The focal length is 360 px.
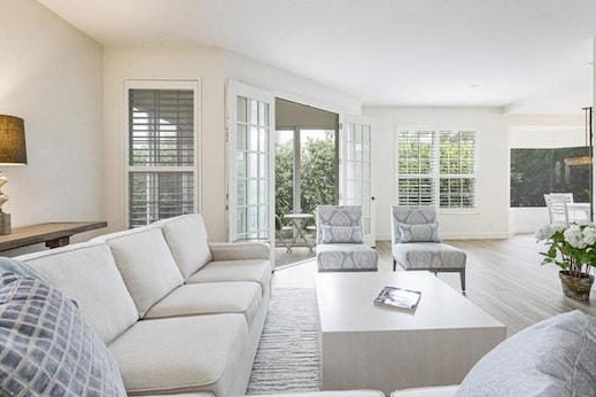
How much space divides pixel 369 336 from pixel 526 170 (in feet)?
25.3

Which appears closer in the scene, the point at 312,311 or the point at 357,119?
the point at 312,311

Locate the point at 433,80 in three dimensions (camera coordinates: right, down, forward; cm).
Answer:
(195, -169, 497)

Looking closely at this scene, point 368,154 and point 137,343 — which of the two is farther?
point 368,154

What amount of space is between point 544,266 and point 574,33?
2905 mm

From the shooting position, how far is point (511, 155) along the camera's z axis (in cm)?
765

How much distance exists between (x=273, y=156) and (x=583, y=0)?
3.36 m

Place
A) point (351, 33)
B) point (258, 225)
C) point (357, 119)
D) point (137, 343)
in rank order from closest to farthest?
1. point (137, 343)
2. point (351, 33)
3. point (258, 225)
4. point (357, 119)

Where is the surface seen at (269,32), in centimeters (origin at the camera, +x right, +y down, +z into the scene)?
(-27, -161, 341)

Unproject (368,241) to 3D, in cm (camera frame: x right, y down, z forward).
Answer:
(116, 70, 585)

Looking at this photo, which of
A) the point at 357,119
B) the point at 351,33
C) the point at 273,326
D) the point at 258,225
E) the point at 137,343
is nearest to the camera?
the point at 137,343

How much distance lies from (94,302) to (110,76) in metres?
3.19

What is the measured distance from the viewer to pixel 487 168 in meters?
6.81

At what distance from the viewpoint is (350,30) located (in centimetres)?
331

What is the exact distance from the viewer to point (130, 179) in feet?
13.2

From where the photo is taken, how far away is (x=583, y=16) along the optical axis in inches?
115

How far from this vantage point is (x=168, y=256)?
2.40 meters

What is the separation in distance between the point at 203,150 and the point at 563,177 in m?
7.84

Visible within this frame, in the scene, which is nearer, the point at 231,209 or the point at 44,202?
the point at 44,202

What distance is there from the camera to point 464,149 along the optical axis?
688 cm

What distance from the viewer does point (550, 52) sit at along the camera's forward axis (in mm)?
3743

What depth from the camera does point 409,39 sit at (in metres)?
3.50

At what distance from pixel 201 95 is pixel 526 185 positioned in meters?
7.22
